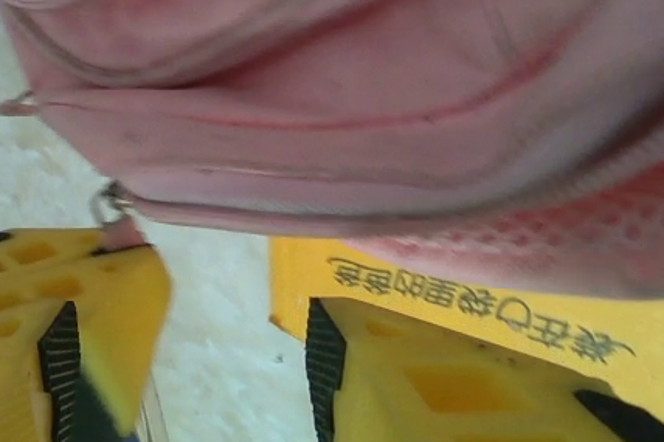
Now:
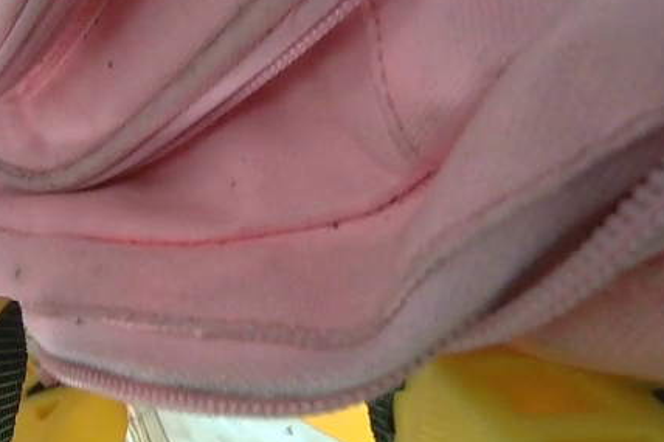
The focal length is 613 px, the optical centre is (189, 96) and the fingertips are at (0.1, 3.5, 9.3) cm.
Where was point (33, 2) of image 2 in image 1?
out of view
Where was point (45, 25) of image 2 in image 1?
out of view
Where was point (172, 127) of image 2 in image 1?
[294, 23]
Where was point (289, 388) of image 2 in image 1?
[412, 209]
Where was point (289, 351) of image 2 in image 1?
[410, 188]
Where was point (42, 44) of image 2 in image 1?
out of view
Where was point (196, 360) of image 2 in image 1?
[321, 195]
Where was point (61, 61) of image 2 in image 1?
out of view
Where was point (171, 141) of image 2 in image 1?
[282, 42]
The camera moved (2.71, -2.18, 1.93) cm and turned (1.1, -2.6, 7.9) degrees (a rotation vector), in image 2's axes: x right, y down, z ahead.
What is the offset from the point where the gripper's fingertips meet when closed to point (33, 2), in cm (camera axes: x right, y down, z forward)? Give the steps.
Match in image 1: out of view, so can't triangulate
Depth ≈ 11.0 cm
Right of the camera = (x − centre x) × depth ÷ focal length = (33 − 189) × 11.0 ÷ 613 = -2.8 cm
Down from the camera = (y − centre y) × depth ÷ focal length = (2 − 96) × 11.0 ÷ 613 = -1.7 cm
Offset = (right, down, depth) − fingertips = (-2.8, -1.7, 11.0) − (0.1, 3.5, 9.3) = (-2.9, -5.2, 1.7) cm
Is that point where the fingertips would close? no
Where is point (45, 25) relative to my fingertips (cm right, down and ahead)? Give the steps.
Match in image 1: out of view, so can't triangulate
Depth ≈ 11.4 cm
Right of the camera = (x − centre x) × depth ÷ focal length = (45 − 189) × 11.4 ÷ 613 = -2.7 cm
Down from the camera = (y − centre y) × depth ÷ focal length = (25 − 96) × 11.4 ÷ 613 = -1.3 cm
Offset = (right, down, depth) − fingertips = (-2.7, -1.3, 11.4) − (0.1, 3.5, 9.3) = (-2.8, -4.8, 2.1) cm
Is that point where the fingertips would close? no
